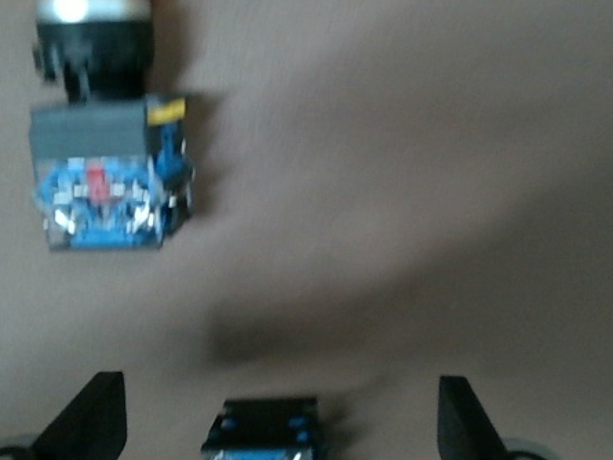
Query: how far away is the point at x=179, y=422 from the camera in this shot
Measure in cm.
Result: 19.3 cm.
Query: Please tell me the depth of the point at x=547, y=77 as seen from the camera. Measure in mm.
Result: 152 mm.
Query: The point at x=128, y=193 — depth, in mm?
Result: 134 mm.
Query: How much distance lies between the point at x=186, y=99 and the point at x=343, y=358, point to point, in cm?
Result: 9.8 cm.
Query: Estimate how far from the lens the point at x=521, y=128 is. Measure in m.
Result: 0.156 m.
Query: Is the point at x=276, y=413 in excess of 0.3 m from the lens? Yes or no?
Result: No.
